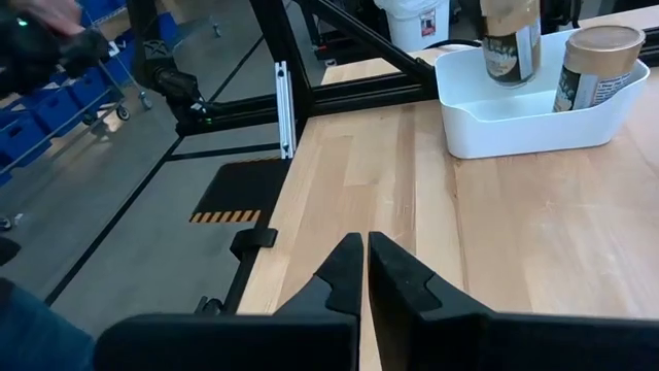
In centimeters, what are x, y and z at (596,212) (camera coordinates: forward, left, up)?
(31.7, -25.6, -2.4)

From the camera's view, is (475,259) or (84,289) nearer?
(475,259)

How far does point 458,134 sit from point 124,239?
2.09 metres

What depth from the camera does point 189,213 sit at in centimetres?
193.1

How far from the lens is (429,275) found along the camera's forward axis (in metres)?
0.07

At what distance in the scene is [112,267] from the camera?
178.3 cm

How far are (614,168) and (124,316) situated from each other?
1.81 meters

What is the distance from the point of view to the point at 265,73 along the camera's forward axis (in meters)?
3.10

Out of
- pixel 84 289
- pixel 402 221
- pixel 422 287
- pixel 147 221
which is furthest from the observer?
pixel 147 221

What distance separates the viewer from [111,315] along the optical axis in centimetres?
153.6

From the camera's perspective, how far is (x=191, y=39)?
4543 mm

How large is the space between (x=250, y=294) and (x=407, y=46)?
85.09 inches

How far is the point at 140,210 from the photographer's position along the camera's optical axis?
210.0 cm

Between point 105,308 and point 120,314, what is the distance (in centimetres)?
12.3

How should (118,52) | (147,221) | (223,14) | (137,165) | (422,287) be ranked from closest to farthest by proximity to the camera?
1. (422,287)
2. (147,221)
3. (137,165)
4. (118,52)
5. (223,14)

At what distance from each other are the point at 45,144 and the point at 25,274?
1417 mm

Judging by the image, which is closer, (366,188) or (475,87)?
(366,188)

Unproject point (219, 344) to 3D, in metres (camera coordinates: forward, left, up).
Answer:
(0.036, 0.012, -0.017)

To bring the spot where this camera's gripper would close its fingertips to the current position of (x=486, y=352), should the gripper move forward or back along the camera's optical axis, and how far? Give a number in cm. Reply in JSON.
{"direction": "back", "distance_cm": 7.2}

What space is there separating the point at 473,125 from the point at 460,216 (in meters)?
0.11

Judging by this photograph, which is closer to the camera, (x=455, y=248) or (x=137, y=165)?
(x=455, y=248)

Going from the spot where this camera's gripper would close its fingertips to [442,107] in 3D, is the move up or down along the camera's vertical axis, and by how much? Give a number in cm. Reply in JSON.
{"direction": "up", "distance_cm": 10.9}

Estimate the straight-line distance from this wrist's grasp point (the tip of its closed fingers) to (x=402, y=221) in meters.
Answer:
0.27

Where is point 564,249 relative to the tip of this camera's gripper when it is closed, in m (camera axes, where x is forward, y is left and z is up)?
(0.190, -0.202, -0.038)

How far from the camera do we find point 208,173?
2.19 m

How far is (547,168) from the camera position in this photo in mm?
371

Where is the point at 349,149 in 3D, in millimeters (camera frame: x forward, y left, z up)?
(494, -27, 55)
